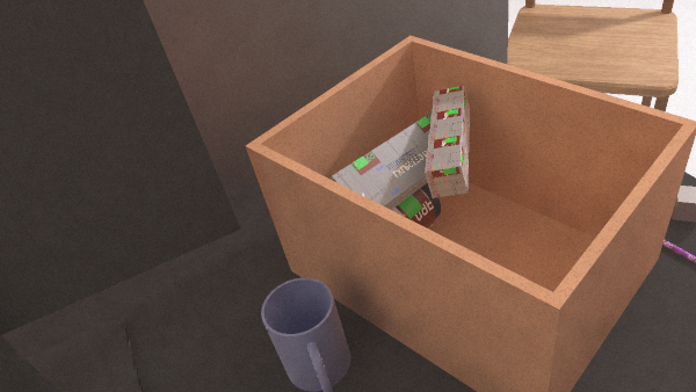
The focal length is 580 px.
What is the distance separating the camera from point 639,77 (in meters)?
1.350

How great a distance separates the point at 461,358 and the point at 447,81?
0.386 m

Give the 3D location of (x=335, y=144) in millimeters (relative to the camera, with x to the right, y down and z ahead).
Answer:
(-14, -68, 776)

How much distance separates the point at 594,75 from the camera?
4.539 feet

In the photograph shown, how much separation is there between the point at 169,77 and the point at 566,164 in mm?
483

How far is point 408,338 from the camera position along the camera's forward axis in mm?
682

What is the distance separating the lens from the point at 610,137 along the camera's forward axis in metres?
0.659

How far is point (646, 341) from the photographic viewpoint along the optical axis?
2.107 ft

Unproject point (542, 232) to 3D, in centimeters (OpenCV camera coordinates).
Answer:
(27.5, 5.1, 79.3)

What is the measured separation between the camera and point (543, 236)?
2.584 feet

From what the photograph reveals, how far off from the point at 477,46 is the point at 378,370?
2.154ft

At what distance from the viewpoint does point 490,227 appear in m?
0.817

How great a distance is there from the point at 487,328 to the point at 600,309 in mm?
127

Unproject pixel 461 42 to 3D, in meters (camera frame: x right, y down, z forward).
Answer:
(0.207, -0.279, 1.048)

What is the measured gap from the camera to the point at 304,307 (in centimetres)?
69.4

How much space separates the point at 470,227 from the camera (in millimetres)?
824

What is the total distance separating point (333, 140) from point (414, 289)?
0.257 metres
